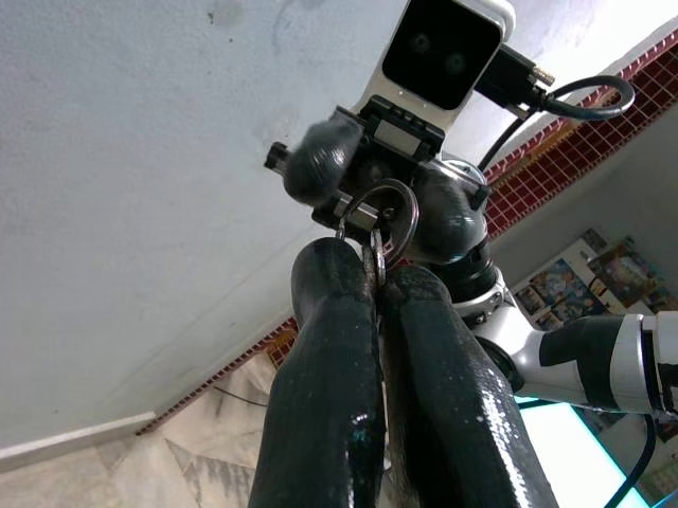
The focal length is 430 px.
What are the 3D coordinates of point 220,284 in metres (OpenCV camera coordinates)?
(-0.227, 0.058, 0.795)

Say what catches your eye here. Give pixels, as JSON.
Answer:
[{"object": "metal ring", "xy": [381, 217]}]

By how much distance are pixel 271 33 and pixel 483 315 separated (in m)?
0.310

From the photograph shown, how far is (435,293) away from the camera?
0.271 feet

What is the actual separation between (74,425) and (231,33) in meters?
0.952

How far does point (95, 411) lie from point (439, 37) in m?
1.062

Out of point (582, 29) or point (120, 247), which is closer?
point (120, 247)

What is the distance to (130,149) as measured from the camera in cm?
40.4

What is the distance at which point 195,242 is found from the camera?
24.20 inches

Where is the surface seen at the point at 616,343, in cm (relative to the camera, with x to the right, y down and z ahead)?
(17.6, 5.9, 27.7)

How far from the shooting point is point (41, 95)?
0.311m

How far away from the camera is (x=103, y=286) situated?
1.846ft

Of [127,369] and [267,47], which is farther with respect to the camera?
[127,369]

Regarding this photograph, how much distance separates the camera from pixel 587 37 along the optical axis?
0.797 metres

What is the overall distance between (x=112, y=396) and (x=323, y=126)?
0.983m

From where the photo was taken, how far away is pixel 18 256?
0.428m

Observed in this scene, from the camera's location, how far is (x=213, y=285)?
78.0cm

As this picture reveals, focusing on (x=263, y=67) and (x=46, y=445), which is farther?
(x=46, y=445)
